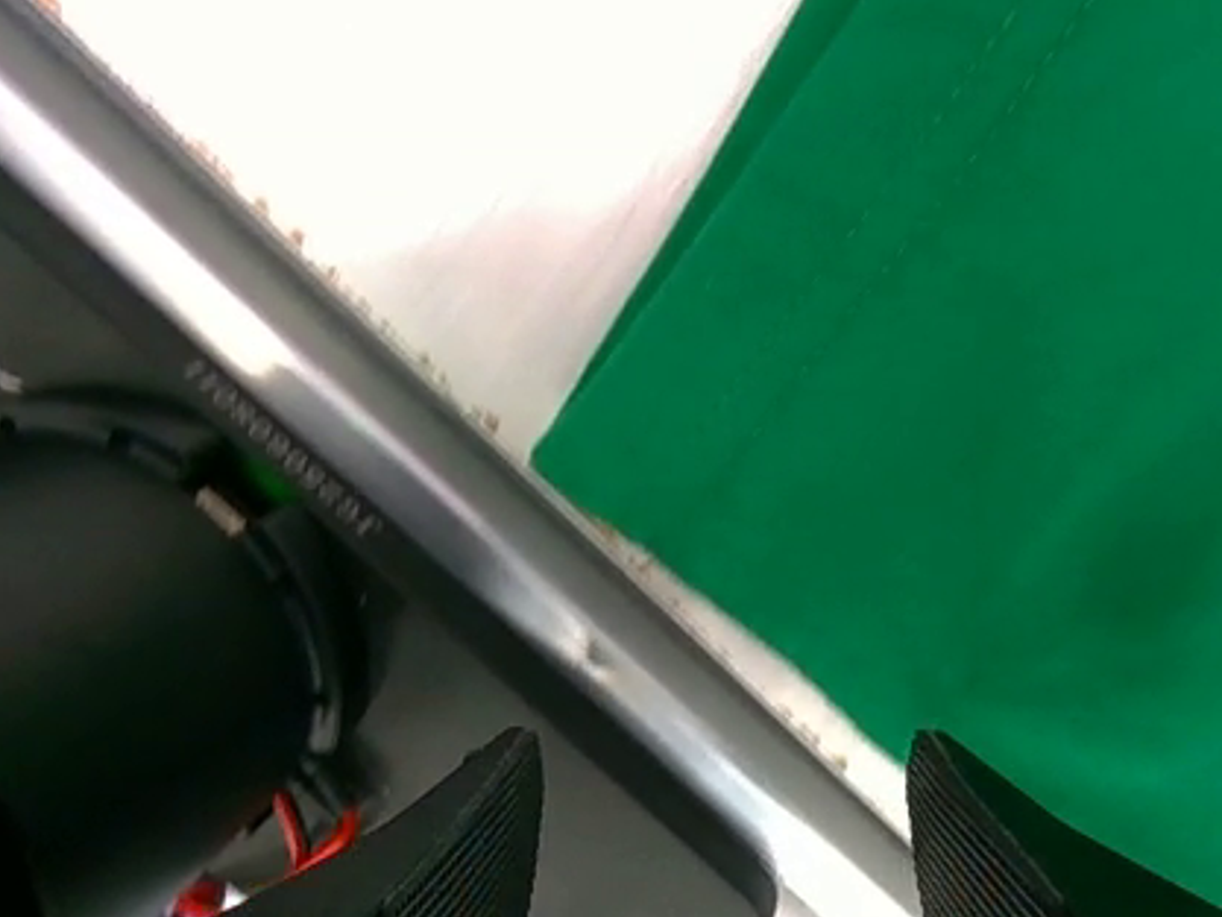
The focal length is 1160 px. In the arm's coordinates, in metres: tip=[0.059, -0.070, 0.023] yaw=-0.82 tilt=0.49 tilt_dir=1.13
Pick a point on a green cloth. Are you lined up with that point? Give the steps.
Green cloth: pixel (1141, 361)
Spot straight below the gripper: (744, 703)
Offset right in the picture ≈ 0.047 m
Offset up in the picture ≈ 0.052 m
Picture right, in the arm's axes = (cos(yaw), sin(yaw)) = (cos(-0.82), sin(-0.82)) = (0.682, -0.731)
Picture up, in the arm's axes = (-sin(yaw), cos(yaw)) = (0.731, 0.682)
Move = offset right * picture right + offset up * picture up = 0.047 * (0.682, -0.731) + 0.052 * (0.731, 0.682) = (0.070, 0.001) m
Goal = tip + move = (0.059, -0.070) + (0.070, 0.001) = (0.129, -0.069) m
Distance to move = sqrt(0.070^2 + 0.001^2) = 0.070 m
Lined up (within 0.02 m)? 0.070 >= 0.02, so no
